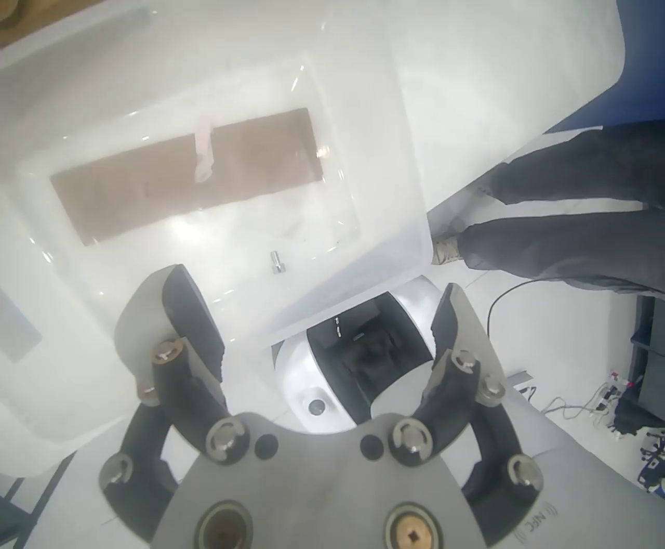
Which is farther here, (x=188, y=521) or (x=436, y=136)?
(x=436, y=136)

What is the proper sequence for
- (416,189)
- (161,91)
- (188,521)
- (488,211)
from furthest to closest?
(488,211), (416,189), (161,91), (188,521)

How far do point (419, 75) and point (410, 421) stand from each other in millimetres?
300

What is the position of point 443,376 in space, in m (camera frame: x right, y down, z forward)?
(0.038, 0.032, 0.078)

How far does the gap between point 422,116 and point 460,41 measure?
0.087m

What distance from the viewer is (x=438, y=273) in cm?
112.2

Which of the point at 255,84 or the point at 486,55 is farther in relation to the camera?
the point at 486,55

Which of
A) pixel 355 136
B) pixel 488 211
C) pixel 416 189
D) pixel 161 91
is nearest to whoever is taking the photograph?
pixel 161 91

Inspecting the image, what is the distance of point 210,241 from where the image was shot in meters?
0.229

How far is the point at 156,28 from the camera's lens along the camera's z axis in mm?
174

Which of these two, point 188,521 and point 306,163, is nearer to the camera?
point 188,521

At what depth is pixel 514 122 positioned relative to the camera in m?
0.277

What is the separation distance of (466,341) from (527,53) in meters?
0.376

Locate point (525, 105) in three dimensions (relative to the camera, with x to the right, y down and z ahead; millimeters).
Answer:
(241, -201, 276)

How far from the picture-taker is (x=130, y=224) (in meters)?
0.208

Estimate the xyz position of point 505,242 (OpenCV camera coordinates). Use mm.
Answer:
(509, -89, 676)

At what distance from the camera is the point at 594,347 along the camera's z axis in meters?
1.681

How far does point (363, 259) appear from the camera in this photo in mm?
272

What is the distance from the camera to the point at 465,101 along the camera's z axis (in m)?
0.255

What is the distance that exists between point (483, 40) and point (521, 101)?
83mm

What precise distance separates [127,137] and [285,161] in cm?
12.9

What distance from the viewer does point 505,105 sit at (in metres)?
0.269

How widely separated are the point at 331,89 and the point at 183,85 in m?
0.125
